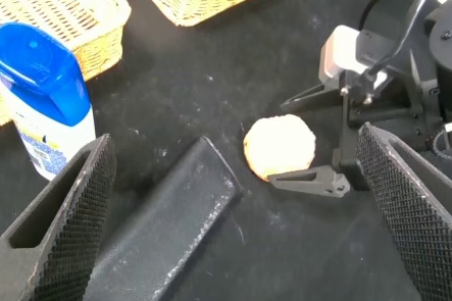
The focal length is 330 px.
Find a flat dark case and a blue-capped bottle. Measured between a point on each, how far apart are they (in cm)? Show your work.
Flat dark case: at (170, 235), depth ≈ 28.3 cm
Blue-capped bottle: at (42, 97), depth ≈ 17.1 cm
Difference in the image plane ≈ 11.4 cm
Depth difference = 28.3 − 17.1 = 11.2 cm
Straight-line distance = √(difference in the image plane² + depth difference²) = √(11.4² + 11.2²) = 16.0 cm
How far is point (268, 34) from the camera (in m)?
0.46
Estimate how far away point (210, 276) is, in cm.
31.2
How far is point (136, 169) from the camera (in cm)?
32.9
